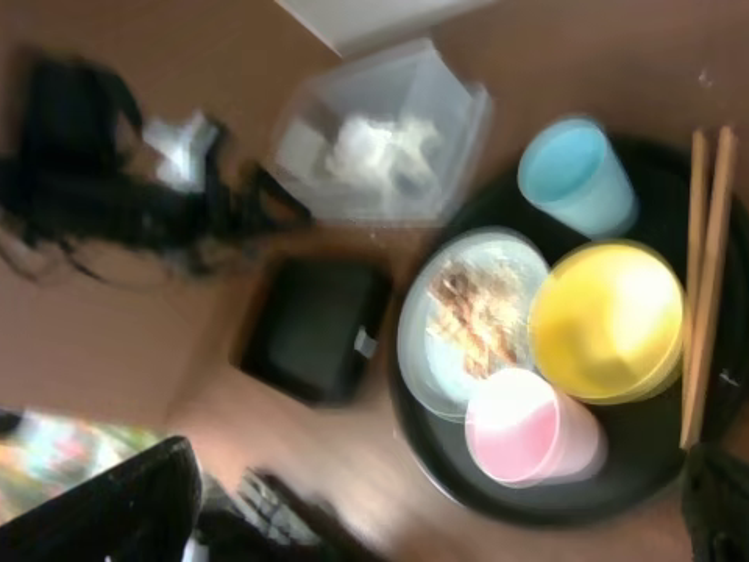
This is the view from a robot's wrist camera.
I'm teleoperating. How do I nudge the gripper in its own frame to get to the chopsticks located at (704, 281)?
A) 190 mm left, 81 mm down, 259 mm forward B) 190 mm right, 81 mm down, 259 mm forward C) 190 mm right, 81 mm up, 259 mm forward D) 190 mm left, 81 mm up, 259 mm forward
B)
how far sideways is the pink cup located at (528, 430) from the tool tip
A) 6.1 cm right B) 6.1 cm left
A)
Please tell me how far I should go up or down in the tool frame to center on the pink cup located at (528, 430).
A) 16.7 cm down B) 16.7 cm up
A)
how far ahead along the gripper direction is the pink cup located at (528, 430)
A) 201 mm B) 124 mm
A)
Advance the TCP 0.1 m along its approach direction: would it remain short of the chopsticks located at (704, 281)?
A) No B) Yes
B)
